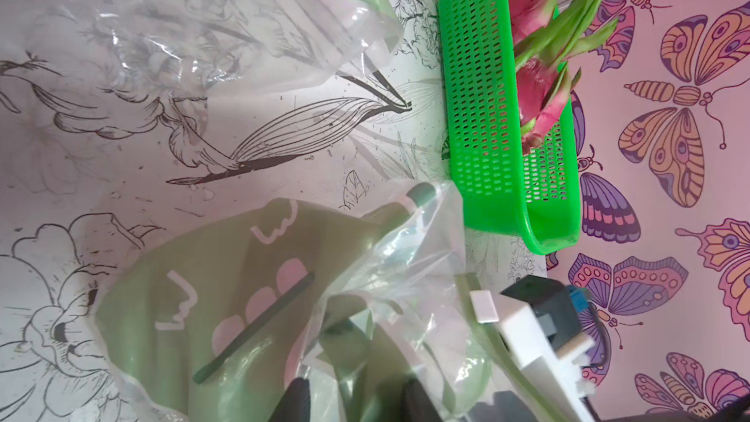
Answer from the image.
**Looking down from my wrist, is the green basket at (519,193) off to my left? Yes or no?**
no

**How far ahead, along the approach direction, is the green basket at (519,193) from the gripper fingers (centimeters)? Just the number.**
23.8

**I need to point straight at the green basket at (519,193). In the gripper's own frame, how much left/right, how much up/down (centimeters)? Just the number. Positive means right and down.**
[16.3, 4.4]

